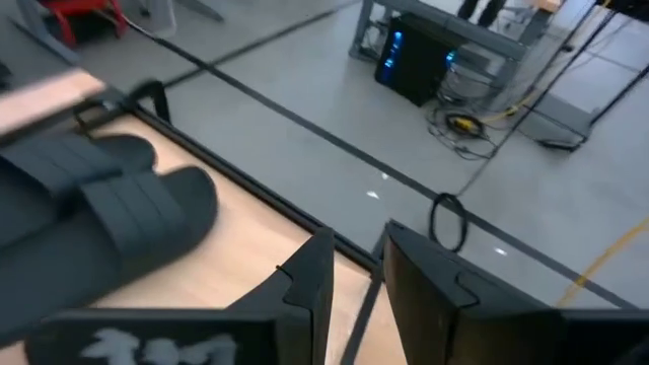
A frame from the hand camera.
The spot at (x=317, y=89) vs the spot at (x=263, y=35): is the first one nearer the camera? Yes
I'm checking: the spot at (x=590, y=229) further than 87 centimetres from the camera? Yes
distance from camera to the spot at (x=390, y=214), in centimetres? 170 centimetres
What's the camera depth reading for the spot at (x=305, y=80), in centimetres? 238 centimetres
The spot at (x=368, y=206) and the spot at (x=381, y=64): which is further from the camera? The spot at (x=381, y=64)
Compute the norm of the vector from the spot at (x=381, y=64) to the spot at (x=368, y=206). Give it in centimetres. 129 centimetres
